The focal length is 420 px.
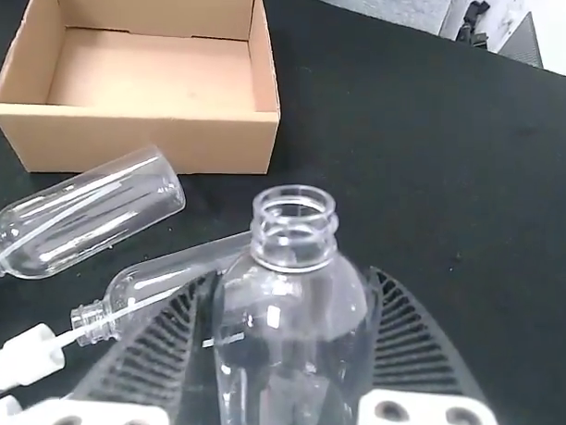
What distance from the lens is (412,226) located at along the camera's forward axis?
10.78 inches

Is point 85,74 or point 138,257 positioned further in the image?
point 85,74

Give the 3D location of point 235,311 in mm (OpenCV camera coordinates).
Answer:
(-12, 26, 109)

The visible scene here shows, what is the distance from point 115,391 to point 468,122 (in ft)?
1.07

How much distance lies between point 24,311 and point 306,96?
9.17 inches

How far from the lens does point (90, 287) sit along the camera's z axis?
224 mm

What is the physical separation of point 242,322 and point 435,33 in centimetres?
40.9

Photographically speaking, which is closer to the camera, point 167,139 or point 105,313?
point 105,313

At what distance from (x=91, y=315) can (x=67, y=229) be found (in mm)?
48

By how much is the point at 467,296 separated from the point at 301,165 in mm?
132

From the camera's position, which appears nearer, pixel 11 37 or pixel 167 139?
pixel 167 139

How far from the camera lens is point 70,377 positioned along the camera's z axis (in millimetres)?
201

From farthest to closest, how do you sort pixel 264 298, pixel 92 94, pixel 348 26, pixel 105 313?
pixel 348 26, pixel 92 94, pixel 105 313, pixel 264 298

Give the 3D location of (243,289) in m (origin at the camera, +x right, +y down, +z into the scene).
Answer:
(-0.010, 0.020, 0.109)

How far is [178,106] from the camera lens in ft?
0.98

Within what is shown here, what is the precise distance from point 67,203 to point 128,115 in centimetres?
5.6

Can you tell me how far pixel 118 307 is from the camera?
0.636 feet

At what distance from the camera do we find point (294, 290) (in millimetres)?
104

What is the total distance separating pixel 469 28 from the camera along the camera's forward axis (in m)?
1.22

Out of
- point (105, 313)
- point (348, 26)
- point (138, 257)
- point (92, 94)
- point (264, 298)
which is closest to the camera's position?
point (264, 298)

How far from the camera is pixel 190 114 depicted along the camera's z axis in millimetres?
234

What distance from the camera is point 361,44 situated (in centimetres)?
36.7

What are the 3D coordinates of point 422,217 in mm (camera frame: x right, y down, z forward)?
(92, 3, 279)
